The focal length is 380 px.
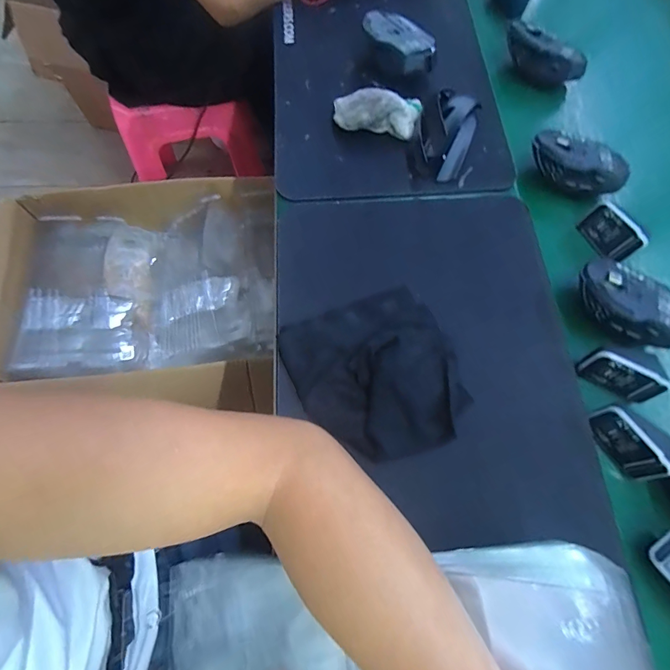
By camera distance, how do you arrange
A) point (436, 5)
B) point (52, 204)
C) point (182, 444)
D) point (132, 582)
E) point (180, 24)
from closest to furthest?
point (182, 444), point (132, 582), point (436, 5), point (180, 24), point (52, 204)

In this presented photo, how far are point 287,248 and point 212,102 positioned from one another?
60.9 cm

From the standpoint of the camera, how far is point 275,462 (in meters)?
0.236

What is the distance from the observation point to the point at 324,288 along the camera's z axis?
41.7 centimetres

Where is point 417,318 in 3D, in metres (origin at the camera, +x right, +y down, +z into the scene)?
(0.087, -0.018, 0.396)

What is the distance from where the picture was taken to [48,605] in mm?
288

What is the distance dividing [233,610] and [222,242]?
64.1 cm

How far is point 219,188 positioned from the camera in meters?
0.757

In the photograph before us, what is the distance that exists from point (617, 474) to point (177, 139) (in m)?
1.034

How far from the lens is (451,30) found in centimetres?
57.4

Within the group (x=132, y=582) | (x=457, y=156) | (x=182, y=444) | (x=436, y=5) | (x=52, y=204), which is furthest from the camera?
(x=52, y=204)

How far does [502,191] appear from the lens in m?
0.464

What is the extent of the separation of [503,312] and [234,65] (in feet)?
2.367

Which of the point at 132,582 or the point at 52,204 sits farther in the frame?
the point at 52,204

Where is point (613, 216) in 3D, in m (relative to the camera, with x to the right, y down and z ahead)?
(0.313, -0.133, 0.422)

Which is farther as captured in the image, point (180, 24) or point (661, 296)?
point (180, 24)

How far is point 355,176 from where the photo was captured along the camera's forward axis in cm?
47.3

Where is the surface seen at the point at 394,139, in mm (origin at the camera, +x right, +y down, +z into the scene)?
(78, -253, 486)

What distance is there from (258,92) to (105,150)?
92.9 cm

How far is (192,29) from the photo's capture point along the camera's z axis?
0.667 meters

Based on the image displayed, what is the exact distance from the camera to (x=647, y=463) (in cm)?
33.9

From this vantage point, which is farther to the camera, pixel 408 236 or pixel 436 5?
pixel 436 5

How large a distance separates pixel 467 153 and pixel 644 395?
332 mm
